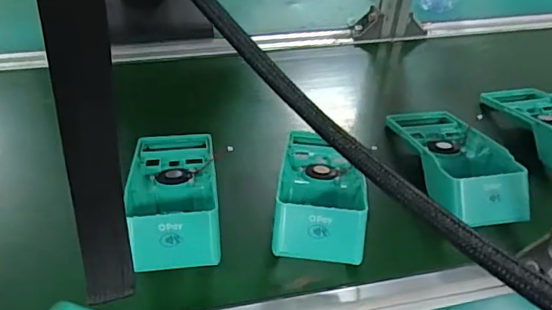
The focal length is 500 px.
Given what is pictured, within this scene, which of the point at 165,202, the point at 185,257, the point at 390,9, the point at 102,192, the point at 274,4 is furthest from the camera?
the point at 274,4

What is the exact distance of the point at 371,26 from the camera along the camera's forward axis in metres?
0.762

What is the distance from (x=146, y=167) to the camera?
1.669 ft

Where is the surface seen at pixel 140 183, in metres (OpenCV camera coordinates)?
(-0.130, 0.027, 0.482)

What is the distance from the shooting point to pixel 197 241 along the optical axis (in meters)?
0.420

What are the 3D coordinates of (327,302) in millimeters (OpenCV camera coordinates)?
(43, 123, 419)

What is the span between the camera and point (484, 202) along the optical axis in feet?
1.537

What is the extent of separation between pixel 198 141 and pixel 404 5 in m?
0.386

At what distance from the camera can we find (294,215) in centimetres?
43.1

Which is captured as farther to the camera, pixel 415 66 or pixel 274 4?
pixel 274 4

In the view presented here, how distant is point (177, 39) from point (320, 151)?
0.313 meters

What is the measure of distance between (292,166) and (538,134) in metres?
0.276

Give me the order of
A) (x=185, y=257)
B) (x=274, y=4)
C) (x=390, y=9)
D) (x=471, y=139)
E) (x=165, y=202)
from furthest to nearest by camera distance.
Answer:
(x=274, y=4) → (x=390, y=9) → (x=471, y=139) → (x=165, y=202) → (x=185, y=257)

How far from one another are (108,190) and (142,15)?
23.98 inches

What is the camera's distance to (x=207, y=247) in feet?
1.385

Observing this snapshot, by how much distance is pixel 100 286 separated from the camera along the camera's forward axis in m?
0.264

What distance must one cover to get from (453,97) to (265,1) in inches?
13.26

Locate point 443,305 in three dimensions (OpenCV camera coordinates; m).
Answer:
(0.142, 0.128, 0.426)

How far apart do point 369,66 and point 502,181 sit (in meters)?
0.354

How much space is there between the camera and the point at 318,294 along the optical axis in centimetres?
42.2

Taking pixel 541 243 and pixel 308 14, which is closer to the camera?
pixel 541 243

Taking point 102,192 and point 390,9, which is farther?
point 390,9

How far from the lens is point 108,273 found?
266 millimetres
